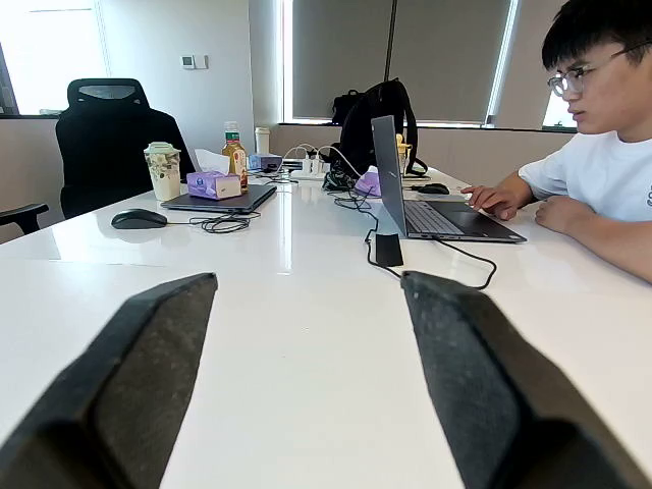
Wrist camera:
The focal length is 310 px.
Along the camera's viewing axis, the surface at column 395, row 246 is 598 mm out.
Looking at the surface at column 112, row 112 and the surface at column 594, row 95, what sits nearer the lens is the surface at column 594, row 95.
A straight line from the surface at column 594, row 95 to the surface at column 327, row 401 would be 702 mm long.
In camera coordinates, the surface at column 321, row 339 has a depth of 335 mm.
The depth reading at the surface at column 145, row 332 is 66 mm.
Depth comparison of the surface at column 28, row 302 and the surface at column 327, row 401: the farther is the surface at column 28, row 302.
